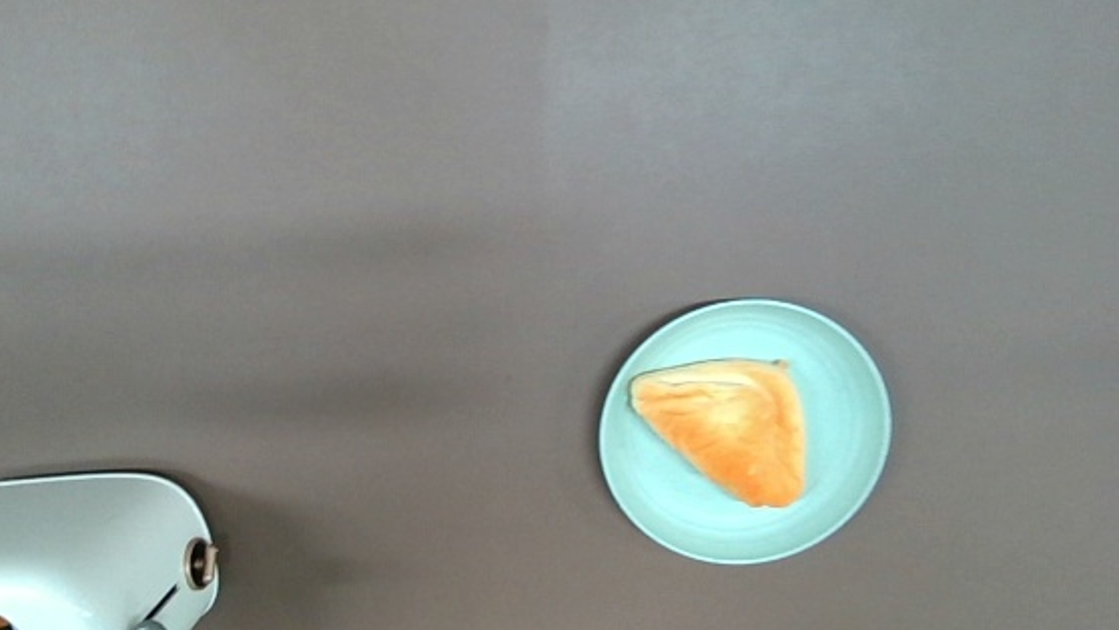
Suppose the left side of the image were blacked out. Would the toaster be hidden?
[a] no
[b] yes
b
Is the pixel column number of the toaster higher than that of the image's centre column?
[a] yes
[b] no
b
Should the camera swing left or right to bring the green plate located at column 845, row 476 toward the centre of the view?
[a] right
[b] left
a
